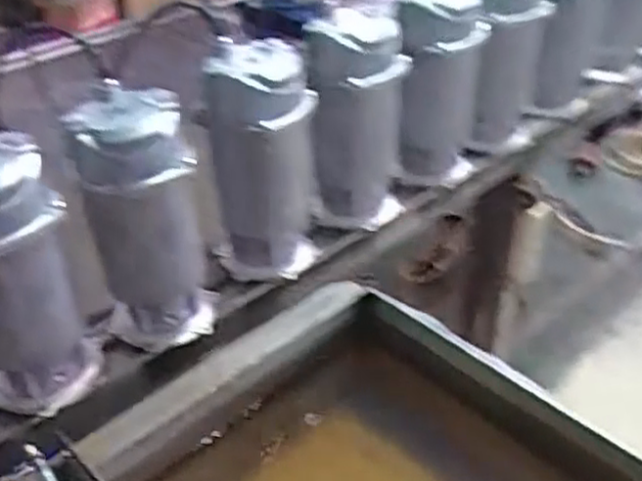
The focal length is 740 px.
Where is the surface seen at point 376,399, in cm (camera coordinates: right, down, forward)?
(7.6, 22.0, 103.2)

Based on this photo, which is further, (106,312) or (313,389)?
(313,389)

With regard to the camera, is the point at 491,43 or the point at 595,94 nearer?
the point at 491,43

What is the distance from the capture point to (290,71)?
88.6 cm

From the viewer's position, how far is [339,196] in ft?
3.708

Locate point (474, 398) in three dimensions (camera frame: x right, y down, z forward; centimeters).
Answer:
(19.4, 20.1, 95.5)

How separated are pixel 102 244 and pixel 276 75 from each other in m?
0.291

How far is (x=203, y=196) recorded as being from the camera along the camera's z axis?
0.978 m

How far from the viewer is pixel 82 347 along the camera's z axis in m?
0.891

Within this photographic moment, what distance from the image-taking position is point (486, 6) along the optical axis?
44.67 inches

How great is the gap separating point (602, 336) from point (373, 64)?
1385 mm

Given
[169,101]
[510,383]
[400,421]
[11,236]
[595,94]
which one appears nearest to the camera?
[11,236]

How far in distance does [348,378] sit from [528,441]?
251 millimetres

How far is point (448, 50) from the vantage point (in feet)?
3.625

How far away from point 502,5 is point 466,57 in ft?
0.388

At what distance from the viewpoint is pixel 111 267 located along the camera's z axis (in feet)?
2.908

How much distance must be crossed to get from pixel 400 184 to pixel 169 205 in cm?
52.2

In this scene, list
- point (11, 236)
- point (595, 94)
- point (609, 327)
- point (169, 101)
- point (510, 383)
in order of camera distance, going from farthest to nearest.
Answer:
1. point (609, 327)
2. point (595, 94)
3. point (510, 383)
4. point (169, 101)
5. point (11, 236)

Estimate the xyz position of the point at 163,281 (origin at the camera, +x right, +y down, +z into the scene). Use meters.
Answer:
(-0.189, 0.049, 0.885)

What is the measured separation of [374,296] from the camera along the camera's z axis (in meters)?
1.005

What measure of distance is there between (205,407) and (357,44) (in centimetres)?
51.5

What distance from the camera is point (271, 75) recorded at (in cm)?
90.4

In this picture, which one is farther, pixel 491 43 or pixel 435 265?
pixel 435 265
